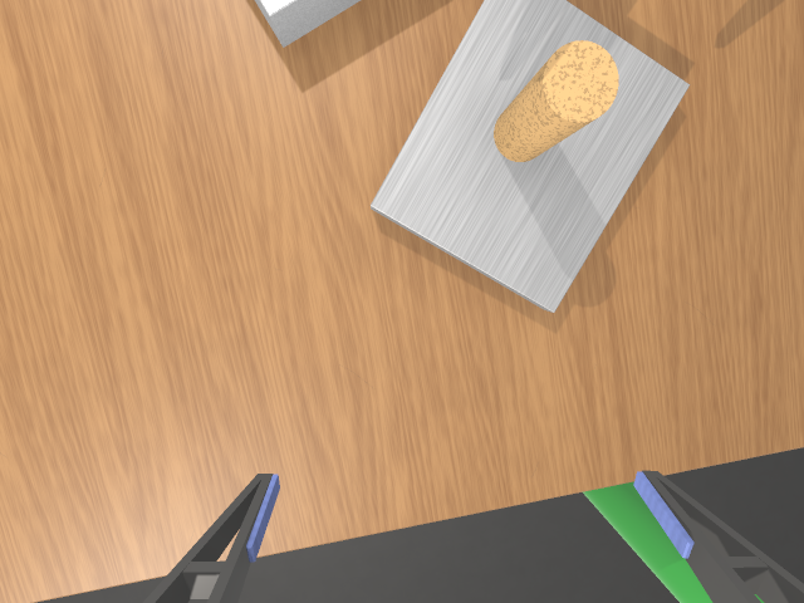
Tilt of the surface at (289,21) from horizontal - 90 deg
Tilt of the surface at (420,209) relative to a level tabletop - 0 deg
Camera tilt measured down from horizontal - 83 deg
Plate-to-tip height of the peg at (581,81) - 6.2 centimeters
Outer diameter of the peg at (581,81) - 2.8 centimeters
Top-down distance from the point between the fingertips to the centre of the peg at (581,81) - 12.8 centimeters
